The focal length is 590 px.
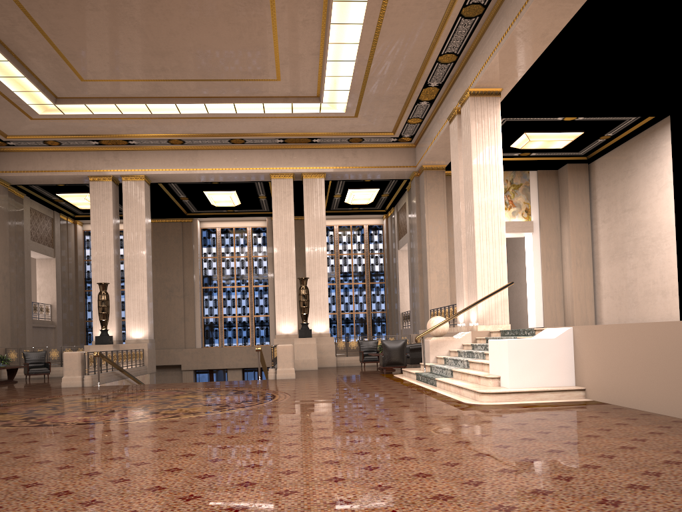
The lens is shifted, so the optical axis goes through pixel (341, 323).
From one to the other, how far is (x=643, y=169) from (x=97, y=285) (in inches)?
654

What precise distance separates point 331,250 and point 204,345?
7.08 m

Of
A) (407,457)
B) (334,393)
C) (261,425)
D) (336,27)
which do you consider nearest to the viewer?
(407,457)

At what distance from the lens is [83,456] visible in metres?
4.88

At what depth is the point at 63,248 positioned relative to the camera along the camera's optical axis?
78.9ft

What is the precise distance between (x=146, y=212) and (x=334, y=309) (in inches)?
396

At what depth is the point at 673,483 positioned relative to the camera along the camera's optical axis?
3410 millimetres

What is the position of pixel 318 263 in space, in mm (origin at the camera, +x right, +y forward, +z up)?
(-752, 19198, 1953)

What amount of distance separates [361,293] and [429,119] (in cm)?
1074

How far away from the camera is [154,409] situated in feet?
27.2

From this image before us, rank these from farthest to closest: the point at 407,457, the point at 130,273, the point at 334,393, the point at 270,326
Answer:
the point at 270,326 > the point at 130,273 > the point at 334,393 > the point at 407,457

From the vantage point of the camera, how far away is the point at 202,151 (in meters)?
18.9

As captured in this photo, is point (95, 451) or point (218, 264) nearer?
point (95, 451)

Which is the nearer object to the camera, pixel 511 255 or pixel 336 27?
pixel 336 27

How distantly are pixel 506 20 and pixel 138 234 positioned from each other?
1272 cm

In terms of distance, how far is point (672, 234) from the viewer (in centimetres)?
1513

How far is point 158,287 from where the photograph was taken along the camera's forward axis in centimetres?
2539

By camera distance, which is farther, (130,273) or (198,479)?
(130,273)

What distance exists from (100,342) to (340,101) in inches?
382

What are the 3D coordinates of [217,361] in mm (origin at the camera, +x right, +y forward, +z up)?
(-5298, 25162, -1638)

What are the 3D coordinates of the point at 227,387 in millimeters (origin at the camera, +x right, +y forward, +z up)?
(-2274, 11752, -1285)

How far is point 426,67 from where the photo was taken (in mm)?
13866

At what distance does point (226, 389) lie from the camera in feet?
37.3
